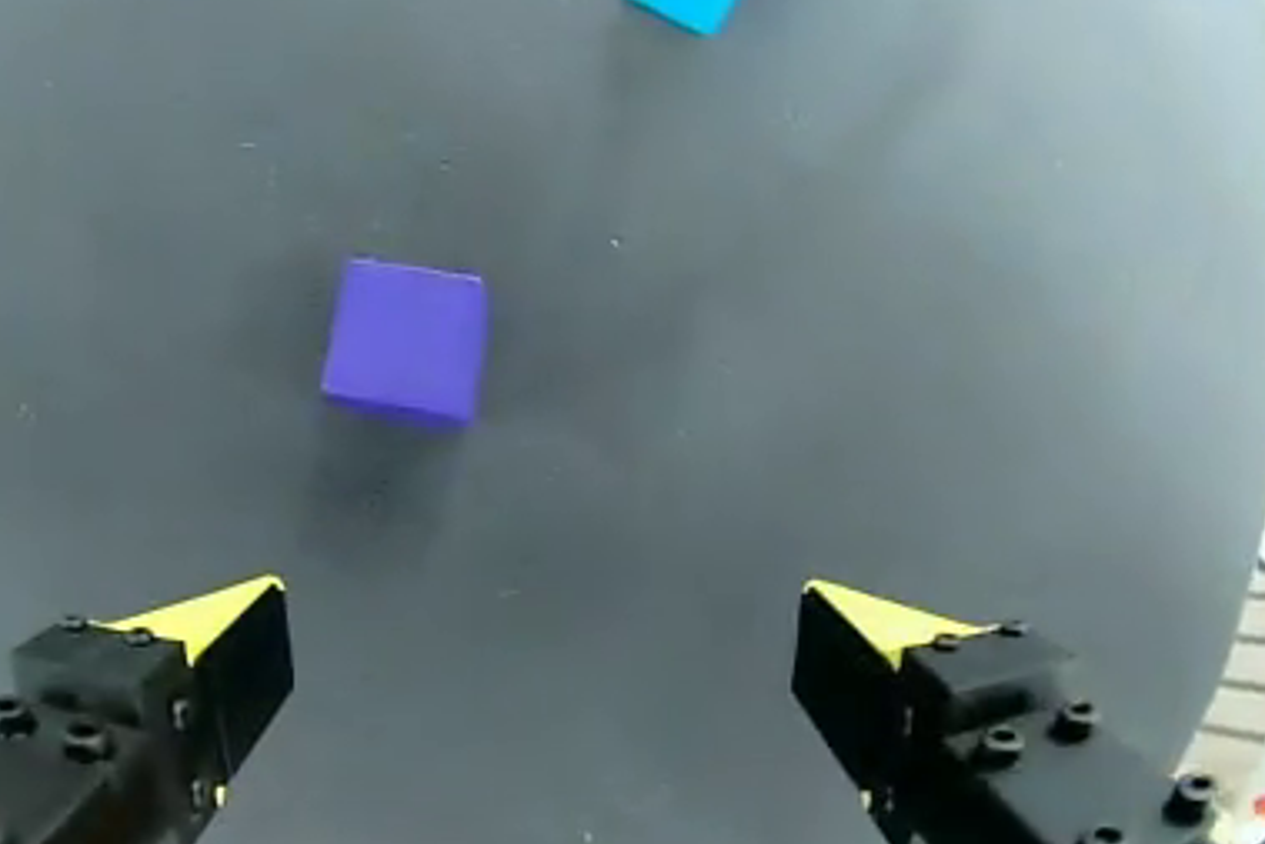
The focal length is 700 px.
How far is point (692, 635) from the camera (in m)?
0.159
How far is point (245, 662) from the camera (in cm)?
8.5
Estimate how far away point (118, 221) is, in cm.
17.3
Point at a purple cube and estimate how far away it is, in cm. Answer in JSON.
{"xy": [402, 345], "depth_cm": 14.2}
